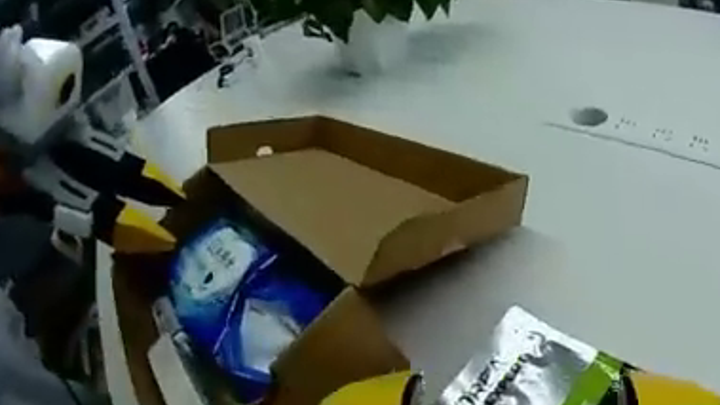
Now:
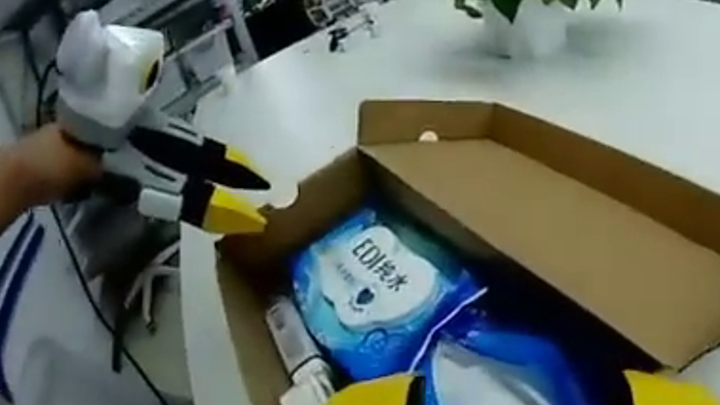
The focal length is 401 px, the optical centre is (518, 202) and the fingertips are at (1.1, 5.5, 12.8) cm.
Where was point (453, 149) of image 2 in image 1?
[279, 158]
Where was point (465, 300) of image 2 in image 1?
[261, 266]
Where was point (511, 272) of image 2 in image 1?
[281, 238]
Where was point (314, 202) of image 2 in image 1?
[180, 214]
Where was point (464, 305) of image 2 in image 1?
[261, 269]
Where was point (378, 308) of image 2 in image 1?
[215, 284]
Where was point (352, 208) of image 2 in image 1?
[210, 216]
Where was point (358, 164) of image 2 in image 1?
[209, 180]
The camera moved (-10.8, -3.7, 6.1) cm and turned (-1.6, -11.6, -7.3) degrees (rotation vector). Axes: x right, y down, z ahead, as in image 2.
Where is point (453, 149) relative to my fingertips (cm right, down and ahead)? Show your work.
Match in image 1: (279, 158)
Lens distortion: too large to triangulate
Depth ≈ 36.0 cm
Right of the camera ≈ -5.9 cm
Down from the camera ≈ -4.9 cm
From the fingertips = (right, down, depth) − fingertips = (-5.9, -4.9, 36.0) − (1.1, 5.5, 12.8) = (-7.0, -10.4, 23.2) cm
Is that point where the fingertips would close? no
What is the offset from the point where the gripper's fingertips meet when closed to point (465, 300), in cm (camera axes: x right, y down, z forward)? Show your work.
Match in image 1: (261, 266)
Lens distortion: too large to triangulate
Depth ≈ 22.0 cm
Right of the camera ≈ -3.0 cm
Down from the camera ≈ 5.5 cm
From the fingertips = (right, down, depth) − fingertips = (-3.0, 5.5, 22.0) − (1.1, 5.5, 12.8) = (-4.1, 0.0, 9.2) cm
Is that point where the fingertips would close? no
